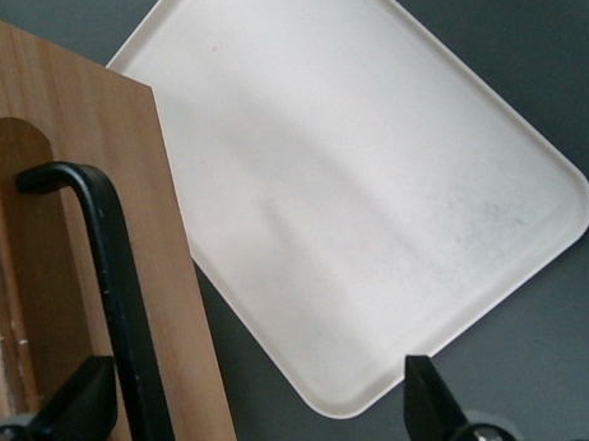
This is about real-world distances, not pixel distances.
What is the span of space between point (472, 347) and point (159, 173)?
26.4 cm

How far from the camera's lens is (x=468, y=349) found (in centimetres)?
37.4

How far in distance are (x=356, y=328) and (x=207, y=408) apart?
7.79 inches

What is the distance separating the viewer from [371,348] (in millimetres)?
396

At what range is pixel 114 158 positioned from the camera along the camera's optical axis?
21.5 cm

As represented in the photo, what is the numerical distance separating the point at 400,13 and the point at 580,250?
219mm

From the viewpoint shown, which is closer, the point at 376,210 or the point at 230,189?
the point at 376,210

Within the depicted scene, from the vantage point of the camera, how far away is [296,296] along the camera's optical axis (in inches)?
16.33

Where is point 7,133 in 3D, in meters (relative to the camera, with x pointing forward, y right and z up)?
(0.159, -0.095, 0.029)

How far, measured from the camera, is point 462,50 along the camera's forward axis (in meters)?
0.364

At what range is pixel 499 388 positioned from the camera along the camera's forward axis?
368 mm

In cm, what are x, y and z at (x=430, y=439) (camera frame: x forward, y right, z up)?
(11.5, 3.1, -5.0)

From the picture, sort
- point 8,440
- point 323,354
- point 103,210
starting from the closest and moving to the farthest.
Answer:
point 8,440
point 103,210
point 323,354

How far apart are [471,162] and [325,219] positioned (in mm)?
121

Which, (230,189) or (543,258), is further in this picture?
(230,189)

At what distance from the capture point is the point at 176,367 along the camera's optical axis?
21.0 cm

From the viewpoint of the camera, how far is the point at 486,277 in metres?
0.366

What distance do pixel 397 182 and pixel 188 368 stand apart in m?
0.231

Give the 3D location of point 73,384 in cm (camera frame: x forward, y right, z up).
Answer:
(12.4, -5.6, -4.1)

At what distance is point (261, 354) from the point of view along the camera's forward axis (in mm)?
429

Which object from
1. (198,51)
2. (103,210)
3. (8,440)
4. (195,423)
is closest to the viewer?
(8,440)

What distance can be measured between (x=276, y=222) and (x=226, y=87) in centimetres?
12.8
